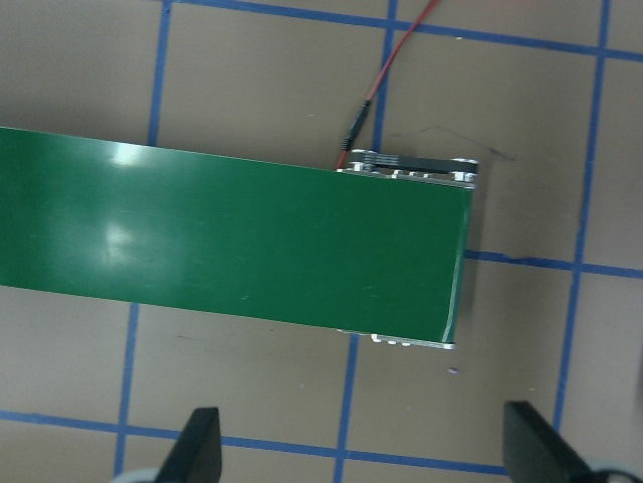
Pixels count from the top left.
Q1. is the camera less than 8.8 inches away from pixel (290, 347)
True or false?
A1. False

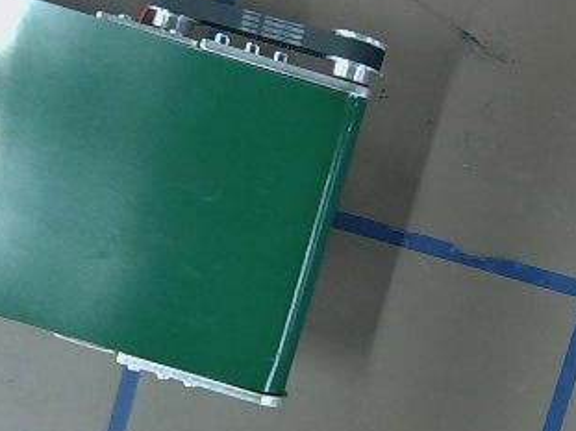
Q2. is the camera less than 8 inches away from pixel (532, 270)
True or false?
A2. False

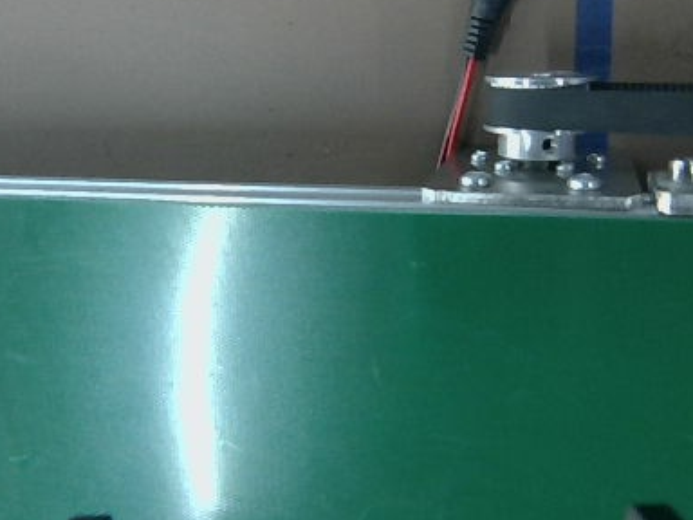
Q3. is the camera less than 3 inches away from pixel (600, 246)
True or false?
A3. False

